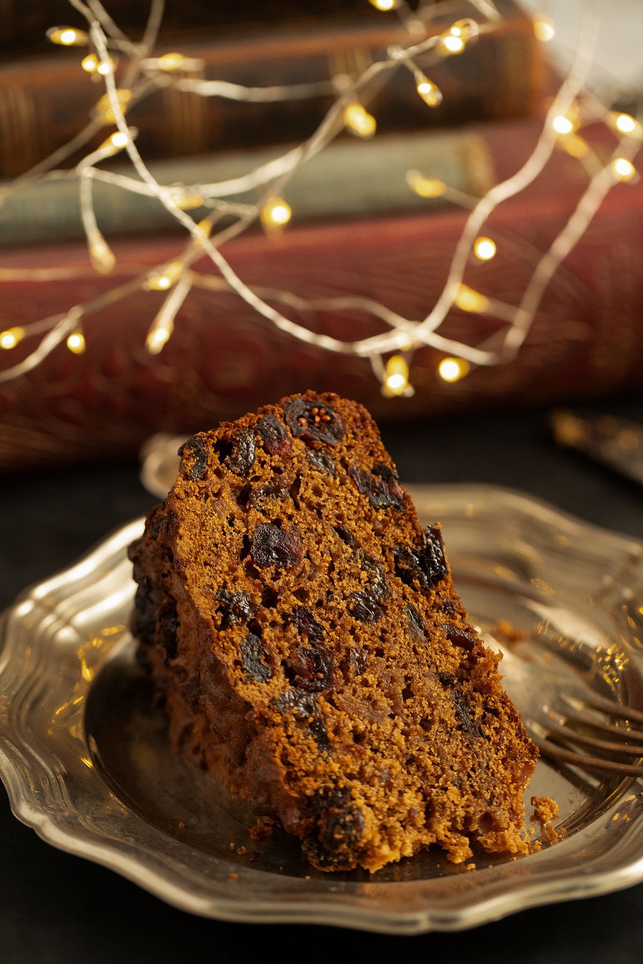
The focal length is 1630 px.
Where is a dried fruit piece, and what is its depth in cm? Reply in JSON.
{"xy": [335, 829], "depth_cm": 30.3}
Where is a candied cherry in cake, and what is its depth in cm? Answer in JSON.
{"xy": [313, 421], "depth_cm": 34.4}
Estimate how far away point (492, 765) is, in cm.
32.4
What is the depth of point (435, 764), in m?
0.321
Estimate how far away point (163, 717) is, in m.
0.353
